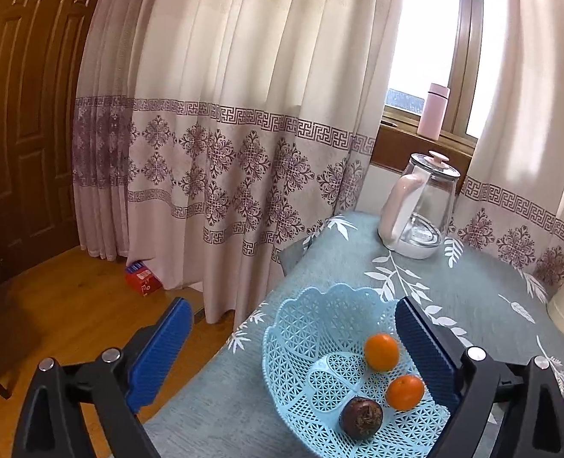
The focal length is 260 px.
For this image, determine the depth of the dark brown fruit @ column 361, row 416. 17 centimetres
the depth at the spot at pixel column 202, row 314? 110 centimetres
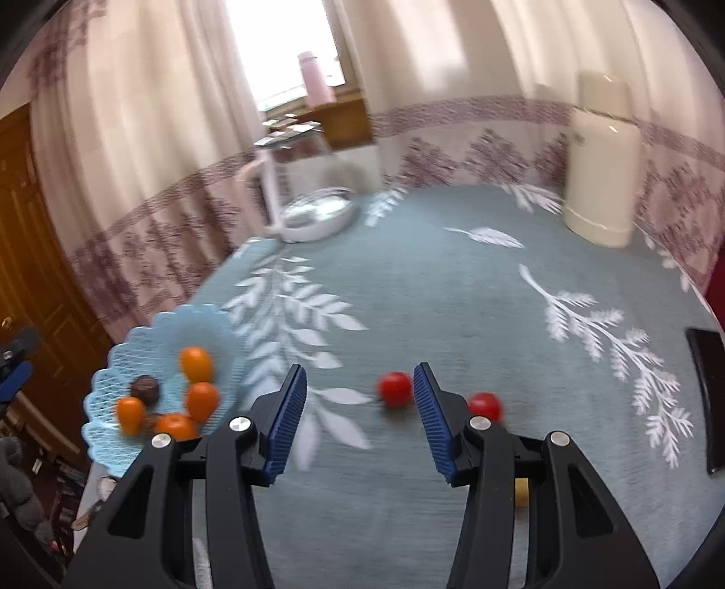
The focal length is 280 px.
For this image, determine the depth of the spot at pixel column 483, row 295. 27 centimetres
the depth at the yellow fruit @ column 520, row 492? 11 centimetres
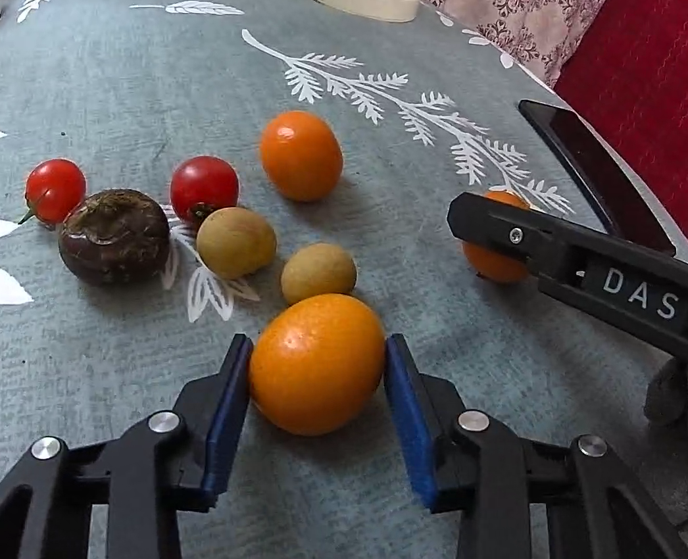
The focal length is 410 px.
For this image, determine the depth of the smooth orange @ column 317, row 364. 10 centimetres
the depth at the spot at pixel column 69, row 460? 6 centimetres
